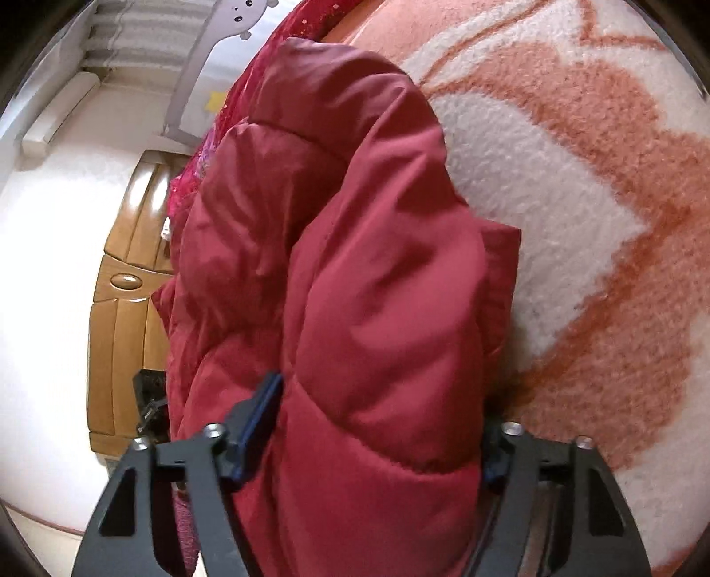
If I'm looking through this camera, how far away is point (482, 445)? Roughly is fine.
7 centimeters.
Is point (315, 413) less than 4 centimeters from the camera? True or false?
False.
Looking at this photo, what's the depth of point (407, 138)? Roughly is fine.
8 centimeters.
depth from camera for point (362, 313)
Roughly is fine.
7 centimeters.
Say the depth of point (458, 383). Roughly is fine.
6 centimeters.
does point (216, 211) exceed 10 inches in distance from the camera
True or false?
False.
